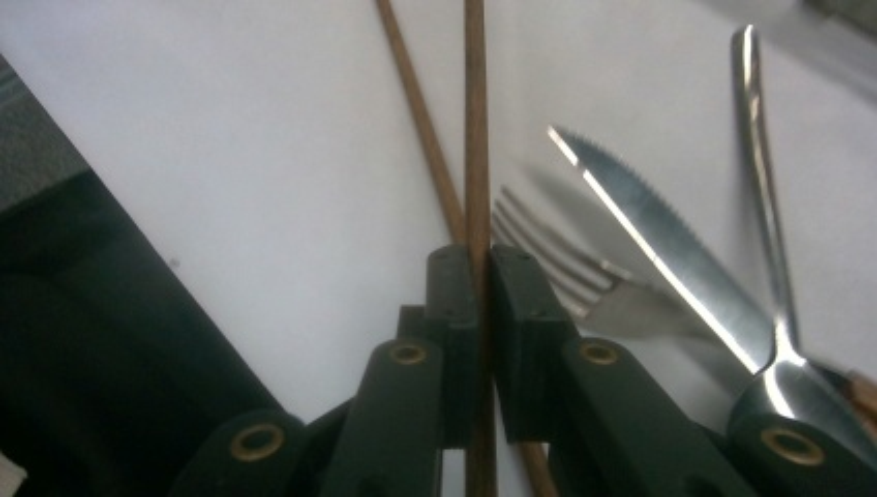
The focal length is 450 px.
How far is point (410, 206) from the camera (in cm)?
15.0
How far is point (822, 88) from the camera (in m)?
0.166
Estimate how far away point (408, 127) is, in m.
0.162
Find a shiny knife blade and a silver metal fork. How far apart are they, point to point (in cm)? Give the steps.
Shiny knife blade: pixel (710, 293), depth: about 12.4 cm
Silver metal fork: pixel (617, 305), depth: about 13.6 cm
Offset across the image: about 2.2 cm
Depth offset = 13.6 - 12.4 = 1.2 cm
Straight-line distance = sqrt(offset across the image^2 + depth offset^2) = sqrt(2.2^2 + 1.2^2) = 2.5 cm
